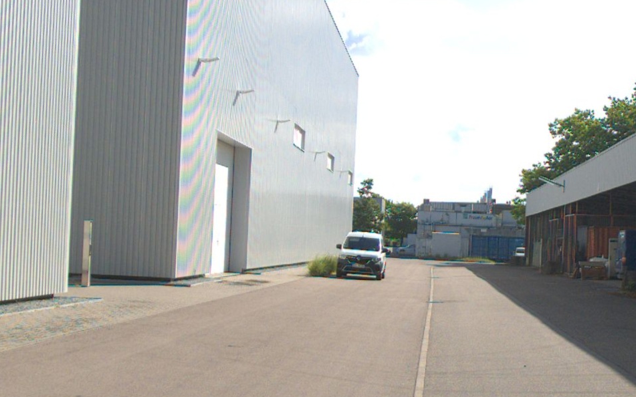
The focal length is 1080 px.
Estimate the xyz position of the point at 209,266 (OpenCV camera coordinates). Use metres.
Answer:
(-3.28, 1.99, 33.56)

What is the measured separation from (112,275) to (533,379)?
19244mm

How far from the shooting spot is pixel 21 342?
13.1 m

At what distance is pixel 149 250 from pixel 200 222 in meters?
2.87

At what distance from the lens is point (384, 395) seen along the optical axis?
10932 mm

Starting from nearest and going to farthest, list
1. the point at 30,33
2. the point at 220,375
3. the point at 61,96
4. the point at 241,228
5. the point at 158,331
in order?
the point at 220,375
the point at 158,331
the point at 30,33
the point at 61,96
the point at 241,228

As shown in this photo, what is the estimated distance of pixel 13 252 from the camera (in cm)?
1820

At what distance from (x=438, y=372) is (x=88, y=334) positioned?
4651mm

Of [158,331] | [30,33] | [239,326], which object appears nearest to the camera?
[158,331]

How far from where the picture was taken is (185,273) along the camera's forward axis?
30.4 metres

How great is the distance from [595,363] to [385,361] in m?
2.72

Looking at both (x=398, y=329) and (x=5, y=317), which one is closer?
(x=5, y=317)

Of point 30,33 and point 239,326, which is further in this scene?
point 30,33

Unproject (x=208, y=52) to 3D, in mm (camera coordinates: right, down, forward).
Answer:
(-3158, -4043, 32156)

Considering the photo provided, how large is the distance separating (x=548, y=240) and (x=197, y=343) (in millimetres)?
60137

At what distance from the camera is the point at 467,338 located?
17.7m

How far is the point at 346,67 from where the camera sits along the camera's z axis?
78.1 metres

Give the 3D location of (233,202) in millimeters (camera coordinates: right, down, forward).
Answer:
(-3084, 146, 40348)

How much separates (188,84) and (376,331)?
13506 mm

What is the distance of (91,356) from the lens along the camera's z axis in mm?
12204

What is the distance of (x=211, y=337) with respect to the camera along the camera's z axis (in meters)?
15.4

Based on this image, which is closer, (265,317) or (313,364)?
(313,364)

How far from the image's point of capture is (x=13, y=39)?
18.0 meters
